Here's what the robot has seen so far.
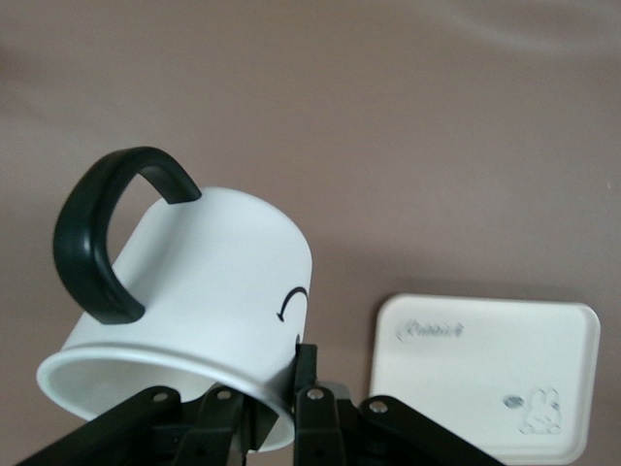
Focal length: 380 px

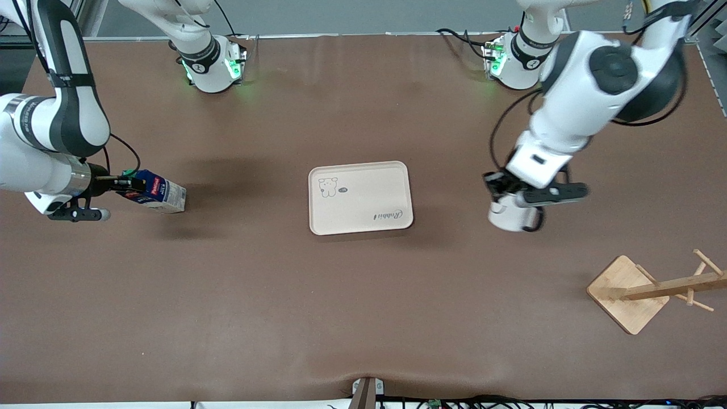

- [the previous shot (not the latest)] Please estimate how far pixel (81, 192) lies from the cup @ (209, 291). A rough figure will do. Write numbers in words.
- five centimetres
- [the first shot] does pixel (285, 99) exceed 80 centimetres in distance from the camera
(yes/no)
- no
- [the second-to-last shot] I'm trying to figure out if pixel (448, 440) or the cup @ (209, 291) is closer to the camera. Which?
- pixel (448, 440)
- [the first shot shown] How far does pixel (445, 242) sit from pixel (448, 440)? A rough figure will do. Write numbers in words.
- forty-one centimetres
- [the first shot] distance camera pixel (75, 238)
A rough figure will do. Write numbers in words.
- ten centimetres
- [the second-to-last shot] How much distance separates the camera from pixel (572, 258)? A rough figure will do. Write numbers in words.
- fifty centimetres
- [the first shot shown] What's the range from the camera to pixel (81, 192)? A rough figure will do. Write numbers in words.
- eleven centimetres
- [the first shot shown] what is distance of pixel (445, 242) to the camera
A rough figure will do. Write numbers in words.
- forty-eight centimetres
